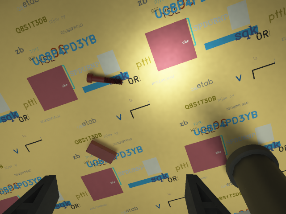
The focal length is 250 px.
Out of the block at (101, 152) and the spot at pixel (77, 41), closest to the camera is the spot at pixel (77, 41).
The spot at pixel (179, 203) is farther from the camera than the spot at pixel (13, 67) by 4 in.
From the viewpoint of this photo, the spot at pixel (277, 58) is 15 in away.
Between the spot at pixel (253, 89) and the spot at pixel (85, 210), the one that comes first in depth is the spot at pixel (253, 89).
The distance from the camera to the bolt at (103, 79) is 16 in.
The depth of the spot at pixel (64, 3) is 15 in.
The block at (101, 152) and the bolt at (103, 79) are 5 in apart.
